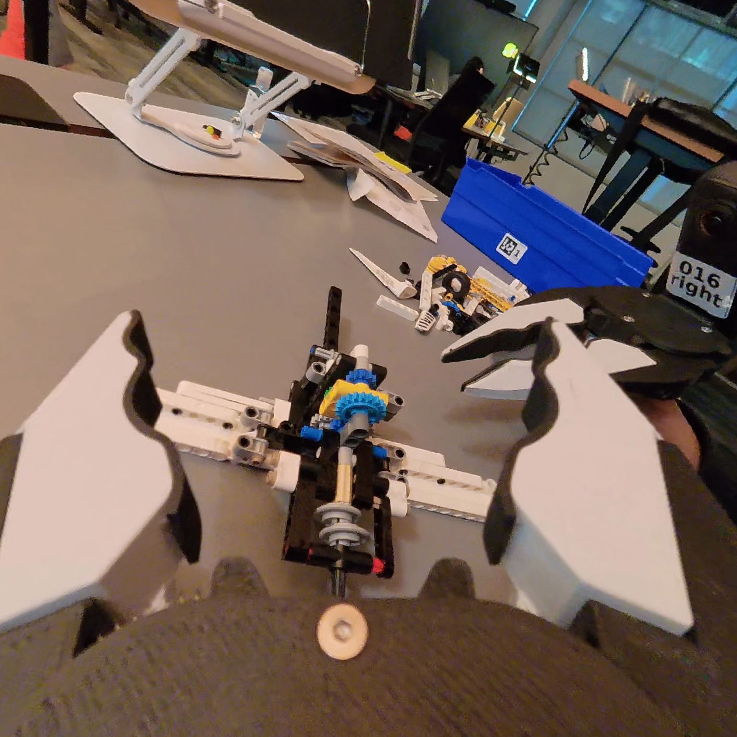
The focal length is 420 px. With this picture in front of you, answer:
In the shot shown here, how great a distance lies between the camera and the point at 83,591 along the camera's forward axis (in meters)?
0.058

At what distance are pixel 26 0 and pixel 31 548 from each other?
7.084ft

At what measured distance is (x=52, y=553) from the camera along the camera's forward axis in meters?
0.061

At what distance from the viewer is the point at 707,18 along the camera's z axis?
189.29 inches

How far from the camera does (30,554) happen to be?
0.061m

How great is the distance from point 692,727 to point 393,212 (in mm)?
578

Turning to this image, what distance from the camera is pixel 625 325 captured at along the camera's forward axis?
251 mm

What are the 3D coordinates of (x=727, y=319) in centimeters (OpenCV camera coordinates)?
(20.6, -3.0, 25.0)

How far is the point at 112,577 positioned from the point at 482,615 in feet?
0.166

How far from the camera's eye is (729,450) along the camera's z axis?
31.0 cm

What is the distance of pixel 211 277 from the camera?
29.2cm

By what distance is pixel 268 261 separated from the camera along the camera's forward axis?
345 millimetres

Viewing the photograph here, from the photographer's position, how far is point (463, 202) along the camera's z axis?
2.173ft

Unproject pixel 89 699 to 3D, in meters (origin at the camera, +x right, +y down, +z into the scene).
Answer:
(-0.030, 0.035, 0.045)

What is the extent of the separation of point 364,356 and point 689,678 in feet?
0.511

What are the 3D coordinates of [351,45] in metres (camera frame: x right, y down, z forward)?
(-0.020, -0.355, 0.438)
